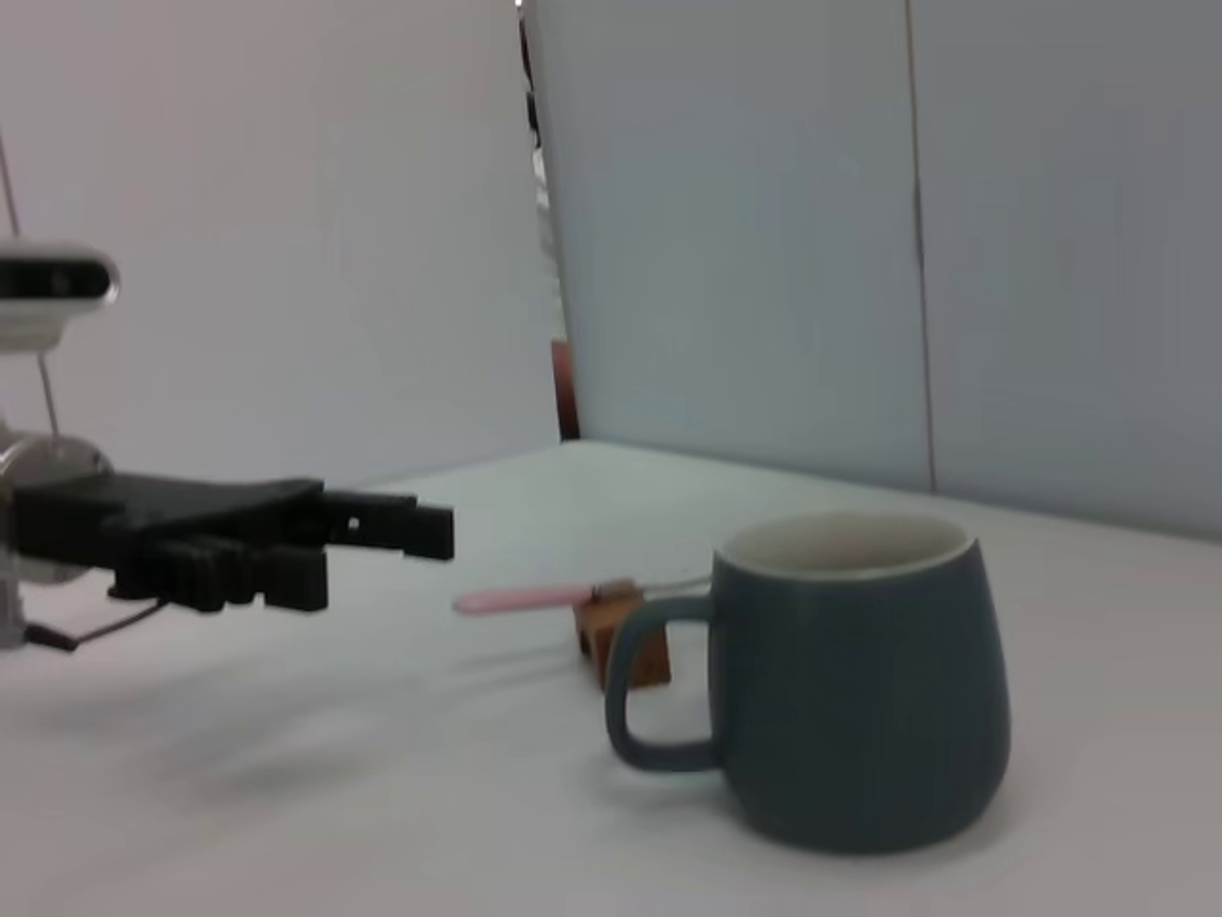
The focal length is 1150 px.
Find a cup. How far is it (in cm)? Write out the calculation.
Pixel: (860, 698)
Opposite edges: (608, 683), (1005, 683)
Apparent size = 1005 - 608 = 397 px
Real size ≈ 11.8 cm
Depth = focal length × real size / apparent size = 1150 × 11.8 / 397 = 34.2 cm
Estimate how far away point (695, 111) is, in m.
0.846
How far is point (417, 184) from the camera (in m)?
0.934
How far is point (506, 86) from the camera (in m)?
0.968
